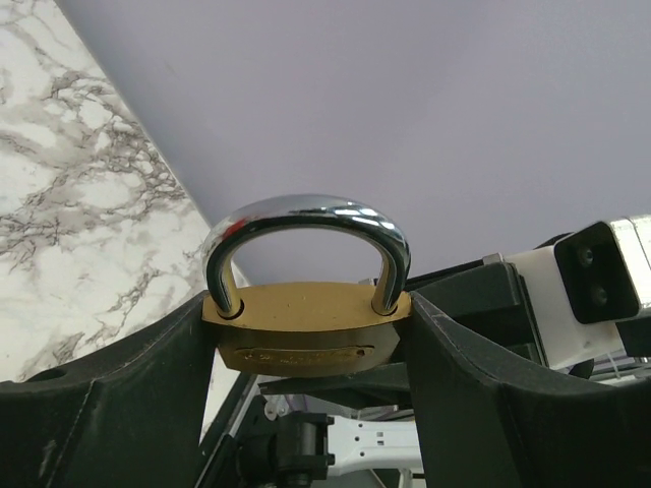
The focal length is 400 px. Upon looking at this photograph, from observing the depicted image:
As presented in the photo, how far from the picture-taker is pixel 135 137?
2.033 ft

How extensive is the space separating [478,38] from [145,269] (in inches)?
21.72

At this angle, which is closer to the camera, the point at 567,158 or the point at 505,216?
the point at 567,158

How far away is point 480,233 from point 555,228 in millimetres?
115

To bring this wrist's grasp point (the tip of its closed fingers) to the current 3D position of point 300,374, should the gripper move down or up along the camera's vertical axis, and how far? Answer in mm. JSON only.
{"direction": "down", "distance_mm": 21}

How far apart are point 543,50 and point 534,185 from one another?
0.623 feet

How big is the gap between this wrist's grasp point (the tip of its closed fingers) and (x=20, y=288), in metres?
0.397

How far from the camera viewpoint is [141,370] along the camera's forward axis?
81mm

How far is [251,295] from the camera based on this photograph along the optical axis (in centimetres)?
12.7

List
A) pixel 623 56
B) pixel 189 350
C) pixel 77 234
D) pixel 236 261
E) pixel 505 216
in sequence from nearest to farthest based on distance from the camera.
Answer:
pixel 189 350, pixel 77 234, pixel 623 56, pixel 505 216, pixel 236 261

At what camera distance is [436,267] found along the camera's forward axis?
70.6 cm

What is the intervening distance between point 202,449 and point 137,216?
1.095ft

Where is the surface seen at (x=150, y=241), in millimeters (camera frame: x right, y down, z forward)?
(-256, -11, 569)

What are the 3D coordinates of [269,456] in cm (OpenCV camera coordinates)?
(-7.9, 27.6, 52.5)

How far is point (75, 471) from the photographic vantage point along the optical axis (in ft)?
0.209

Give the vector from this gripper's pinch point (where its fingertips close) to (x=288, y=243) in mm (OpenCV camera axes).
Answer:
(-67, -29, 588)

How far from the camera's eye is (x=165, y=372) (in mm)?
92

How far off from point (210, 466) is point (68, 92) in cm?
54.2

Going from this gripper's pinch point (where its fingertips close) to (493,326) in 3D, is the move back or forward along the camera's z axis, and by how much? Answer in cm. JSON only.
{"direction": "forward", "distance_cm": 4.1}

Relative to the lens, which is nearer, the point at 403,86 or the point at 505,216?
the point at 403,86

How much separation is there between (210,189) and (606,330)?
654 mm

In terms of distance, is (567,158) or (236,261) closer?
(567,158)

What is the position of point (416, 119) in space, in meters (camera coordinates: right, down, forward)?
(0.133, -0.195, 0.597)

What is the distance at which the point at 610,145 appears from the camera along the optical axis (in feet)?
1.843

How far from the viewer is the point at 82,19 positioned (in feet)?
2.022

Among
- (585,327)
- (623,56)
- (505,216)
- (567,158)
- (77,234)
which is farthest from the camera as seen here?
(505,216)

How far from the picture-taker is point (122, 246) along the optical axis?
1.724ft
